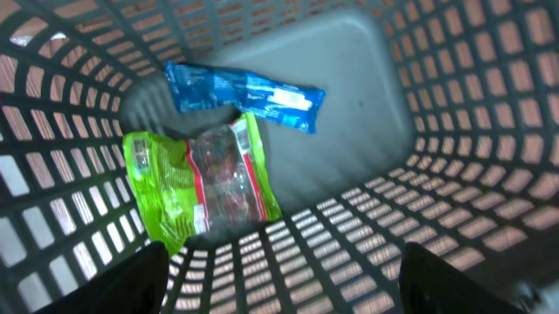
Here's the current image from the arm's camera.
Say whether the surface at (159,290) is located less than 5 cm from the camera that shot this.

no

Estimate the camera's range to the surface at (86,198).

About 22.9 cm from the camera.

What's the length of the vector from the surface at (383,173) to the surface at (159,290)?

Around 35.5 cm.

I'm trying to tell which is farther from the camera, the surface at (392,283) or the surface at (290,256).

The surface at (290,256) is farther.

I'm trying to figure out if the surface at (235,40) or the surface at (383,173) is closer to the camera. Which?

The surface at (235,40) sits closer.

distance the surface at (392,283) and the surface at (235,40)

Just about 30.1 cm.

